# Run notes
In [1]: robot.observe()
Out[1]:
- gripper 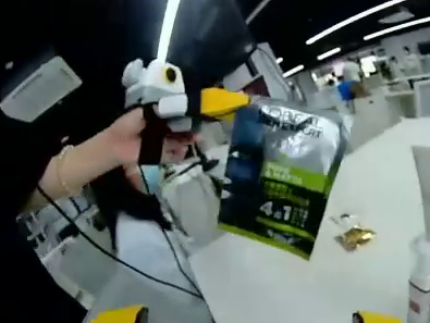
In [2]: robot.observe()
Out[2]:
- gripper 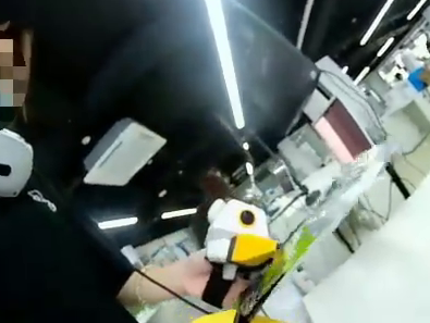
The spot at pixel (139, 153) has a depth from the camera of 3174 mm.
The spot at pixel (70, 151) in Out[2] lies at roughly 2500 mm from the camera.
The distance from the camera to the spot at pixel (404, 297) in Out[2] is 224 mm.
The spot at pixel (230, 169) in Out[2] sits 5289 mm from the camera.
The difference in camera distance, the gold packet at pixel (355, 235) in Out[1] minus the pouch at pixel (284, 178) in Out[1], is 138 mm.
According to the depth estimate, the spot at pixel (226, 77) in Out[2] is 3141 mm from the camera.
